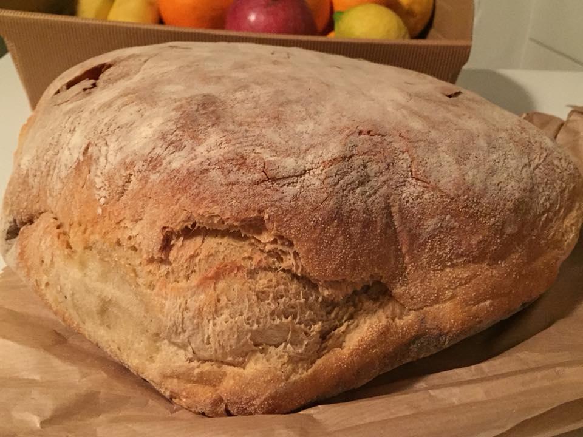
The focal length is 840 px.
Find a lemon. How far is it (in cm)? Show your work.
Position in the image: (370, 23)
Edge pixels: (334, 20), (406, 26)
Span in pixels = √((406 - 334)² + (26 - 20)²) = 72 px
Actual span ≈ 7.2 cm
Depth = focal length · actual span / span in pixels = 840 · 7.2 / 72 = 84.0 cm
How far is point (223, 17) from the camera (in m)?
0.86
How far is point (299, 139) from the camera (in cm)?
61.4
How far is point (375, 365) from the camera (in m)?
0.62
